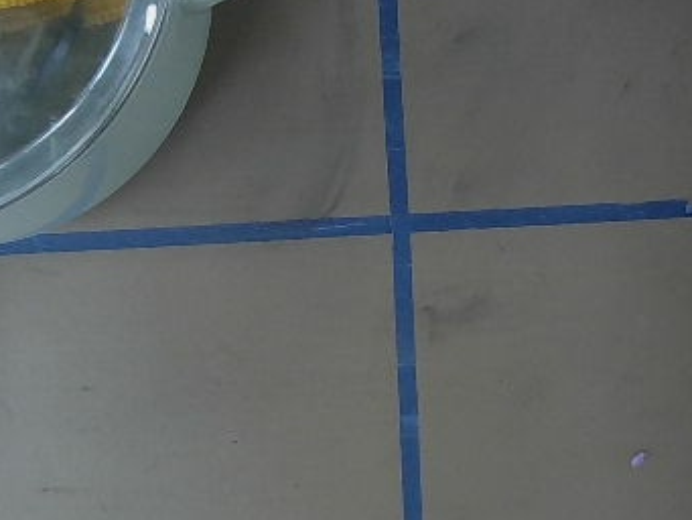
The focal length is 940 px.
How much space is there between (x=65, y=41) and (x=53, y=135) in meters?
0.067

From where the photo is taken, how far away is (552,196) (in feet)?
1.630

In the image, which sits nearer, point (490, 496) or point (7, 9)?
point (7, 9)

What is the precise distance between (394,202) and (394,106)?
0.050m

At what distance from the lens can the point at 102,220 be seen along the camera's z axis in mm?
482

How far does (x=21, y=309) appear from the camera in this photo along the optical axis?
0.482 metres

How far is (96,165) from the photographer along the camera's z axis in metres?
0.402

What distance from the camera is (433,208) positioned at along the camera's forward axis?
0.493m

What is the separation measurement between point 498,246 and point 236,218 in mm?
138

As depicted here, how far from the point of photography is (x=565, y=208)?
498 mm

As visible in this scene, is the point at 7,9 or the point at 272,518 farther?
the point at 272,518

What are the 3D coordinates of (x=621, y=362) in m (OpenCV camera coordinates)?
(0.147, 0.055, 0.504)

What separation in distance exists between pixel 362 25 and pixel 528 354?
0.194 metres

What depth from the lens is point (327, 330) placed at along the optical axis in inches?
19.40

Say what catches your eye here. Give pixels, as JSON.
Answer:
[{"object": "pot", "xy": [155, 96]}]

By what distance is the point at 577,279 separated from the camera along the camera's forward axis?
0.500 meters

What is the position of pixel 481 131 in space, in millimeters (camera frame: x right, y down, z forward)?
(71, -68, 493)

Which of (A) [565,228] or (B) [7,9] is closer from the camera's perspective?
(B) [7,9]
